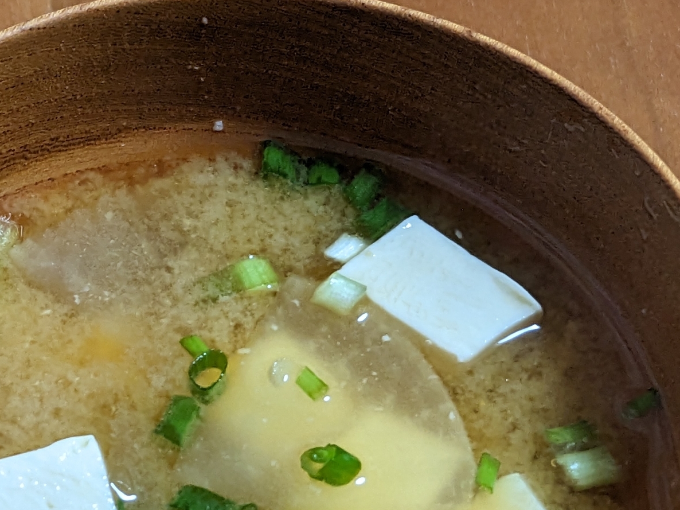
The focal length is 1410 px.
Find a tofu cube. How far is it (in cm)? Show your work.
Pixel: (442, 289)
Edges: (364, 250), (529, 324)
Span in pixels = √((529 − 364)² + (324 − 250)²) = 181 px
Real span ≈ 2.5 cm
Distance from the camera = focal length × real span ÷ span in pixels = 1410 × 2.5 ÷ 181 = 19.5 cm
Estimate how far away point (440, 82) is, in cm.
19.3
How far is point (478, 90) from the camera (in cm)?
19.0
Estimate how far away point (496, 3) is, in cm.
24.5
